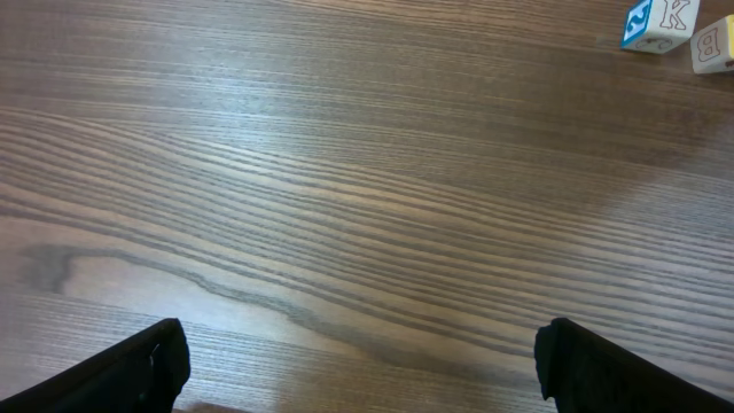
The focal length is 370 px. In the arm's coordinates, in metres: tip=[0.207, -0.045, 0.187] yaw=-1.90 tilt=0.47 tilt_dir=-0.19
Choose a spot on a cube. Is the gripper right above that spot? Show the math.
Cube: at (661, 18)
Where the gripper would land: (383, 253)
Gap right in the picture ~ 0.188 m
Gap up in the picture ~ 0.166 m
Picture right, in the arm's axes = (cos(yaw), sin(yaw)) = (cos(-1.90), sin(-1.90)) = (-0.323, -0.946)
Picture up, in the arm's axes = (-sin(yaw), cos(yaw)) = (0.946, -0.323)
Move = gap right * picture right + gap up * picture up = 0.188 * (-0.323, -0.946) + 0.166 * (0.946, -0.323) = (0.096, -0.231) m
New position = tip + move = (0.207, -0.045) + (0.096, -0.231) = (0.303, -0.276) m
Distance to move = sqrt(0.096**2 + (-0.231)**2) = 0.250 m
Lined up (within 0.02 m)? 0.250 >= 0.02, so no
